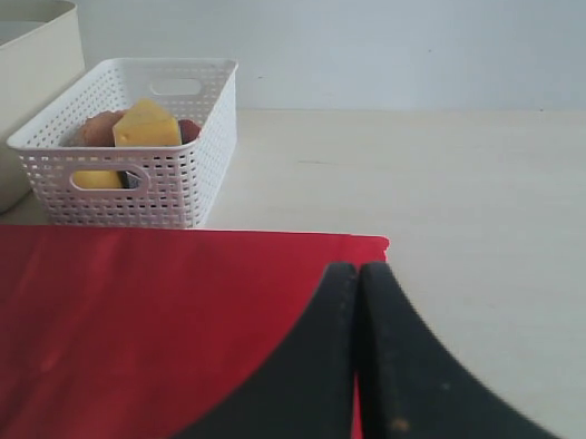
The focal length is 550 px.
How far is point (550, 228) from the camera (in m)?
0.483
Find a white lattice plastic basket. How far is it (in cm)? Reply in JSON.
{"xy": [174, 194], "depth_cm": 44.2}
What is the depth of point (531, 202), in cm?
52.0
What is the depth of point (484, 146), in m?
0.620
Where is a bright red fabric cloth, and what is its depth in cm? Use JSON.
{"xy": [132, 328], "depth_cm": 36.6}
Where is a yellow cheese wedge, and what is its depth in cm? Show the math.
Location: (147, 124)
Edges: (116, 123), (177, 123)
Span in the image = 177 - 116 = 61 px
Actual span ≈ 5.0 cm
Depth = focal length * actual span / span in the image = 550 * 5.0 / 61 = 45.1 cm
